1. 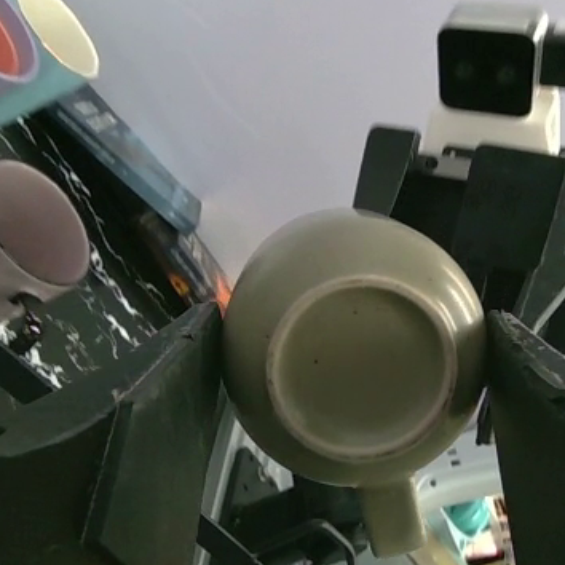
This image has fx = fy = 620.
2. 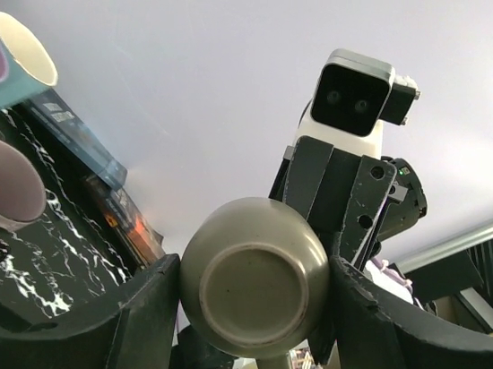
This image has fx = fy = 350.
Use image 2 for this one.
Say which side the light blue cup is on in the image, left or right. Left
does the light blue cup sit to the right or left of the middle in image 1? Left
